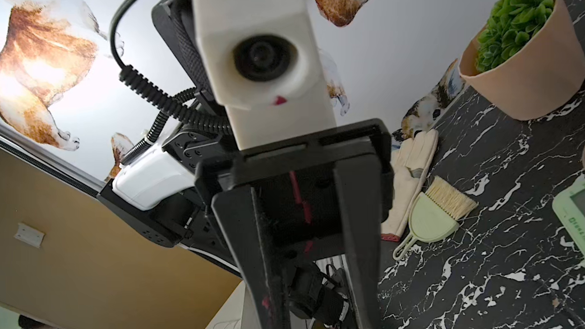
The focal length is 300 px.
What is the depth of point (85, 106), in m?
0.71
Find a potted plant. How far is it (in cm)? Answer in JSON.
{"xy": [523, 63], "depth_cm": 39.5}
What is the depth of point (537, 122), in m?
0.46
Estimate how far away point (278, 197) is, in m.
0.14
